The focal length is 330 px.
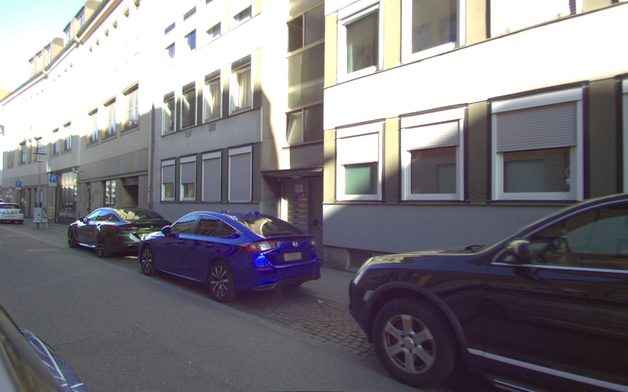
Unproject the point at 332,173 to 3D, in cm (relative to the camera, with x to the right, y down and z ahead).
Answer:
(55, -48, 754)

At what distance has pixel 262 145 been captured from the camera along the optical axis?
9318mm

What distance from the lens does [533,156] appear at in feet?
16.9

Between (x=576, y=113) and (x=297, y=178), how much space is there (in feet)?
20.2

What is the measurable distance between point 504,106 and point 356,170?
317cm

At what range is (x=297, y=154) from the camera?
933 cm

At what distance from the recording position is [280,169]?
9774 mm

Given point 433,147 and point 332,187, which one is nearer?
point 433,147

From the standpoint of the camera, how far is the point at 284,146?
9740 mm

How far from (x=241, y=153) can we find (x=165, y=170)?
16.8ft

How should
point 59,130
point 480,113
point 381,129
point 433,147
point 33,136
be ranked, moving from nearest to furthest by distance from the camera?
point 480,113, point 433,147, point 381,129, point 59,130, point 33,136

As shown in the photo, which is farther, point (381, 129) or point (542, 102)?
point (381, 129)

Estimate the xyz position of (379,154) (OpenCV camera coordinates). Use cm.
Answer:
(146, -82, 678)

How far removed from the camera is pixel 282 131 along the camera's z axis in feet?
32.2

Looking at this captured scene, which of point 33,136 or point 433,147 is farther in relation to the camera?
point 33,136

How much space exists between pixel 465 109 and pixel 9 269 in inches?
388

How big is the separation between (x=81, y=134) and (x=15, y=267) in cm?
1763

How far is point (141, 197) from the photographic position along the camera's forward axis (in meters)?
14.8

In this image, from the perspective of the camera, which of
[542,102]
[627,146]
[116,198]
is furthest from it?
[116,198]

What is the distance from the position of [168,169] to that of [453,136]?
10.9 meters

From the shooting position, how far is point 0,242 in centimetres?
1219

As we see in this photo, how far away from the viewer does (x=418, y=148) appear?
6.16 m

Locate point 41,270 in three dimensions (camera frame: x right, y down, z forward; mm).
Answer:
(-5835, 1610, 7100)
